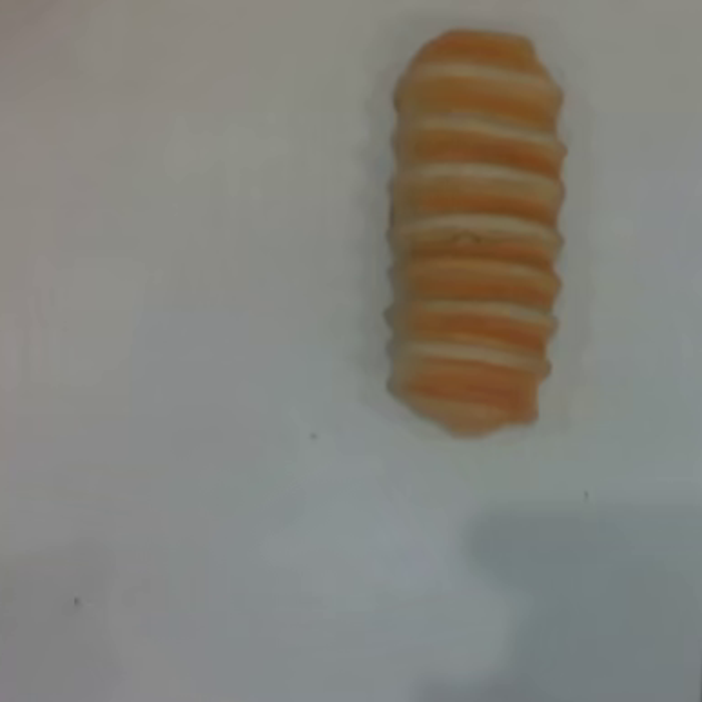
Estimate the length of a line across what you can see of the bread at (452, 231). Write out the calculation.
Real span ≈ 6.2 cm
Edge pixels: (388, 229), (561, 235)
Apparent span = √((561 − 388)² + (235 − 229)²) = 173 px
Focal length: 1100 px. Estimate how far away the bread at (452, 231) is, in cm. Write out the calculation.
Depth = focal length × real span / apparent span = 1100 × 6.2 / 173 = 39.4 cm
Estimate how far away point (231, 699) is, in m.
0.404
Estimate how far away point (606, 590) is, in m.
0.417
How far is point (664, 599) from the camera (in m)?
0.418
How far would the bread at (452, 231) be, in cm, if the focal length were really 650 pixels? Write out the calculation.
Depth = focal length × real span / apparent span = 650 × 6.2 / 173 = 23.3 cm
